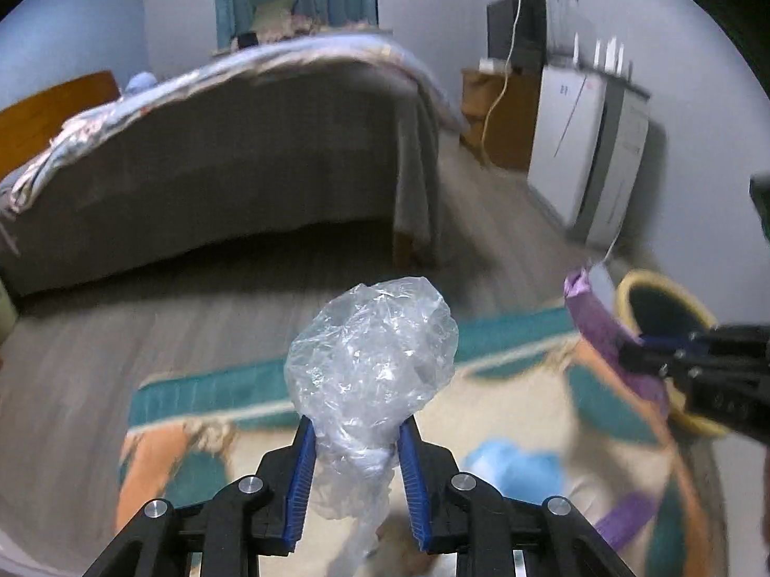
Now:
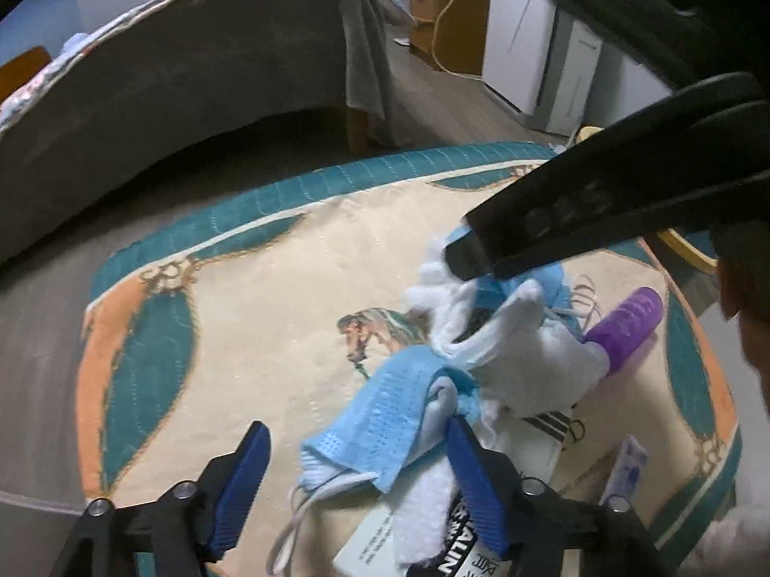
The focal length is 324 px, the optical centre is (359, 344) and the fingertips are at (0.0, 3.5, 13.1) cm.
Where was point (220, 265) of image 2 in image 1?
[257, 439]
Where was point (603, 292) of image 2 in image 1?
[604, 487]
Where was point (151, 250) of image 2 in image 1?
[194, 393]
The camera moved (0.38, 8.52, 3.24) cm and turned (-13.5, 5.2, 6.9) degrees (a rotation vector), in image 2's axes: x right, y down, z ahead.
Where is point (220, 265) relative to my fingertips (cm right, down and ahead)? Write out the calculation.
Same point in image 1: (257, 439)
Lens distortion: too large to triangulate
Depth ≈ 21.1 cm
Right of the camera ≈ -9.9 cm
Down from the camera ≈ -5.6 cm
Offset = (right, down, depth) − fingertips = (-9.9, -5.6, 21.1) − (0.0, 3.5, 13.1) = (-9.9, -9.1, 8.0) cm
Between the fingers? no
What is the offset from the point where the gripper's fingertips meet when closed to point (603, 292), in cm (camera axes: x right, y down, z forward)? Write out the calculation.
Same point in image 1: (604, 487)
Lens distortion: too large to triangulate
Depth ≈ 19.1 cm
Right of the camera ≈ 18.5 cm
Down from the camera ≈ -3.9 cm
Offset = (right, down, depth) − fingertips = (18.5, -3.9, 19.1) − (0.0, 3.5, 13.1) = (18.5, -7.4, 6.0) cm
Between the fingers? no
